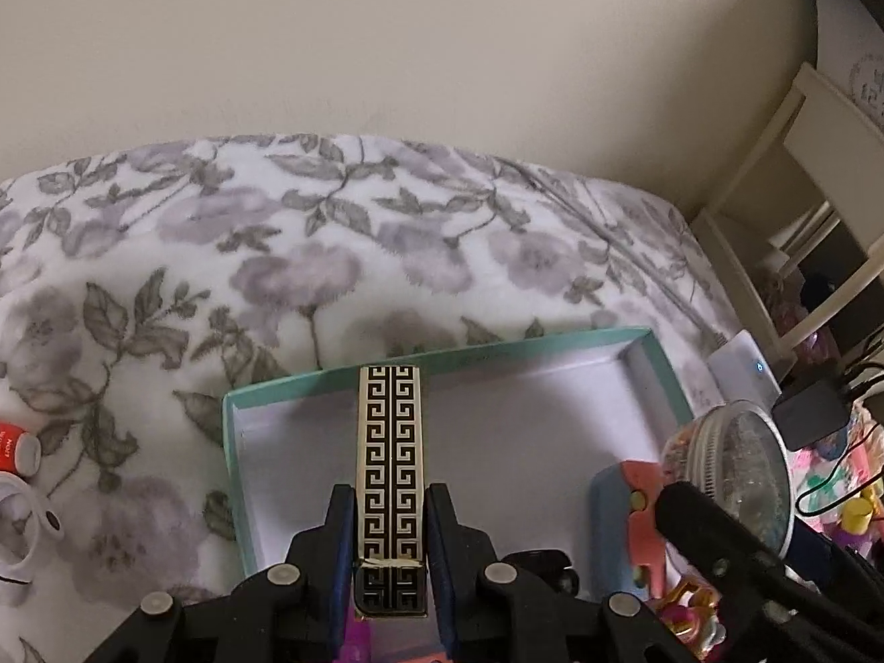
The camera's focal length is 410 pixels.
> is the gold-and-black patterned bar thinner than 0.041 metres across
(Y/N)
Y
> Who is nearer to the camera, the floral bedspread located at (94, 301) or the gold-and-black patterned bar?
Should be the gold-and-black patterned bar.
